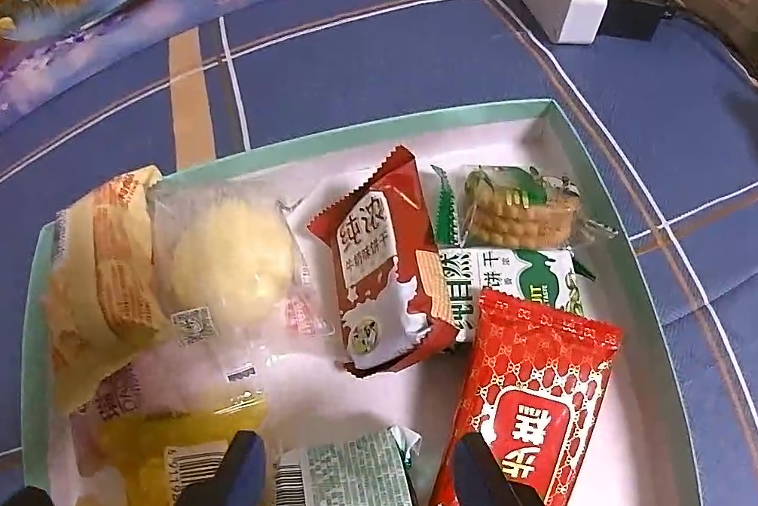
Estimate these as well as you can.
width of the brown-red packet near [392, 300] in scene = 1.7 inches.
the red packet near [535, 385] distance from viewpoint = 6.4 inches.
